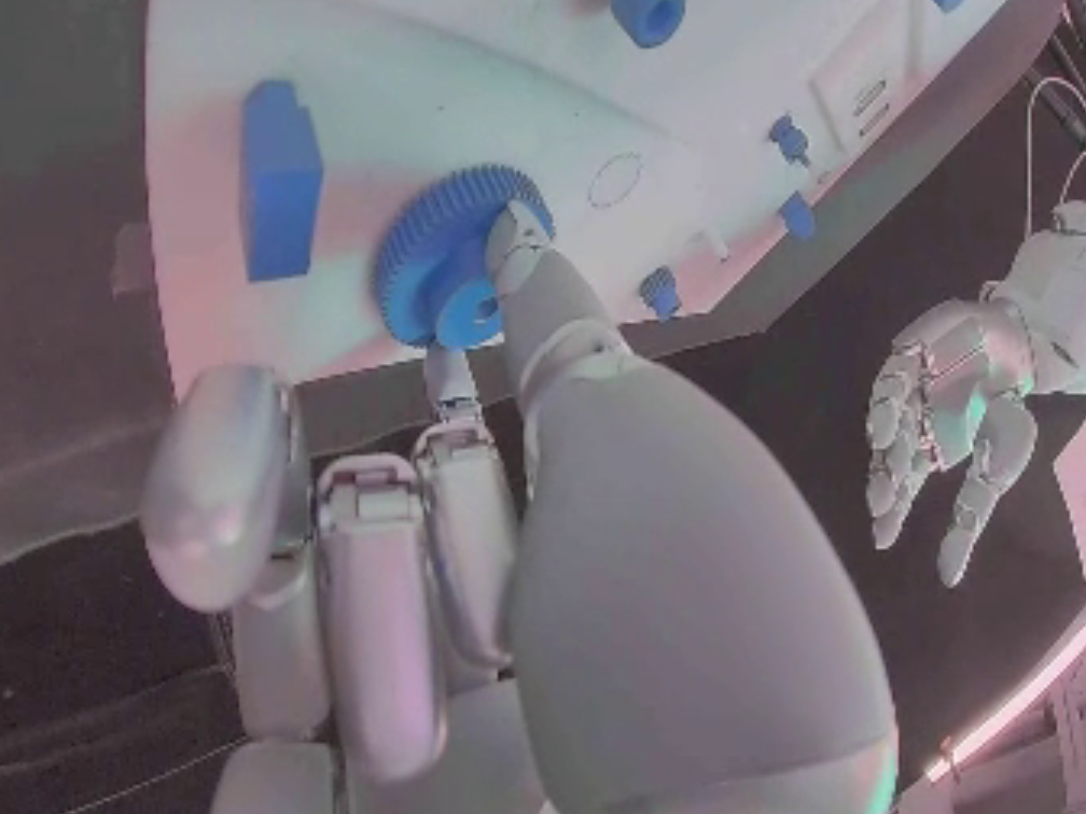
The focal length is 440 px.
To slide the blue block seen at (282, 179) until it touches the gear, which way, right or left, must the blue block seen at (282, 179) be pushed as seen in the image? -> right
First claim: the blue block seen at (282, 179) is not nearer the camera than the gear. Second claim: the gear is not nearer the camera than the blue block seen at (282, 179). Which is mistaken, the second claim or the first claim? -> the first claim
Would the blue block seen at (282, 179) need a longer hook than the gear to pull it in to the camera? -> no
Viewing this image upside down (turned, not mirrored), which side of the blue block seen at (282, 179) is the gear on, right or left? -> left
